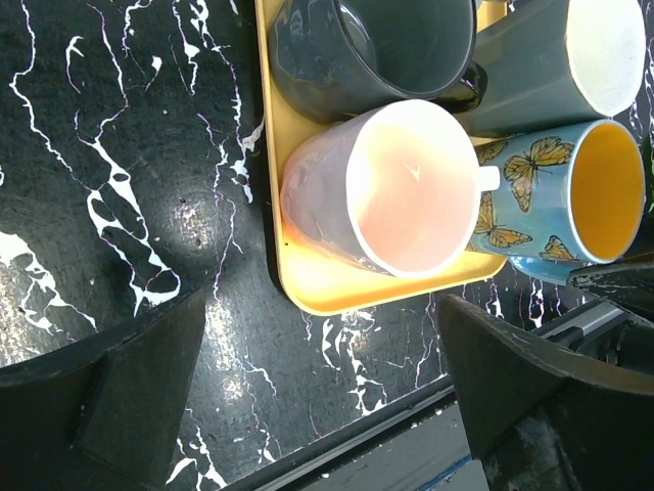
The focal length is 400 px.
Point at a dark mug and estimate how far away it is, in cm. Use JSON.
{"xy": [348, 58], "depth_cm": 17.9}
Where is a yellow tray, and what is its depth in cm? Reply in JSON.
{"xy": [325, 286], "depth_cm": 27.5}
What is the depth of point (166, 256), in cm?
22.5
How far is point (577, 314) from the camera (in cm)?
44.4
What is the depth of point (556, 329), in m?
0.42
